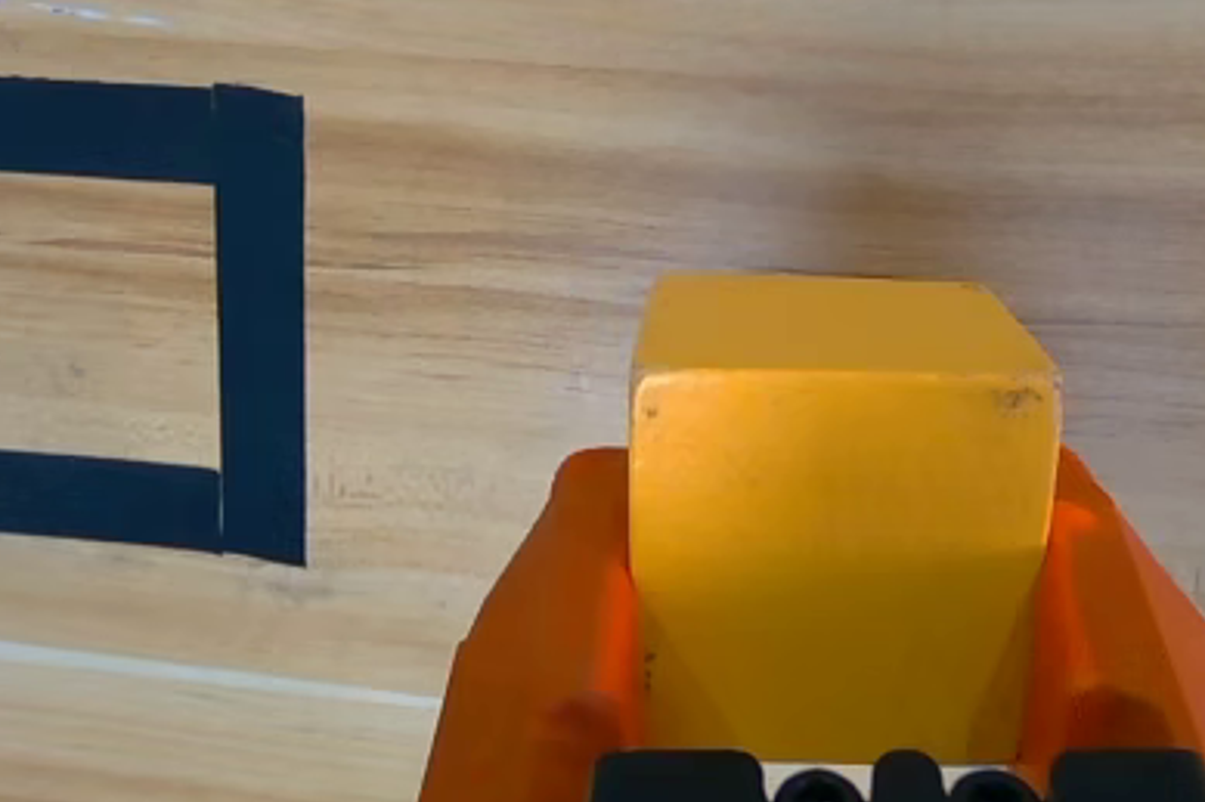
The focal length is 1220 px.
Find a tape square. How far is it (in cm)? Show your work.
Location: (78, 314)
Edge pixels: (80, 85), (80, 537)
Span in the image = 537 - 85 = 452 px
Real span ≈ 10.1 cm
Distance from the camera = focal length × real span / span in the image = 1220 × 10.1 / 452 = 27.3 cm
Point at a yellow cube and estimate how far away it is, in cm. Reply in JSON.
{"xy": [834, 549], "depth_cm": 12.3}
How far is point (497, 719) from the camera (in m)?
0.102
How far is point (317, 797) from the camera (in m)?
0.284
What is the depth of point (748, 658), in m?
0.127
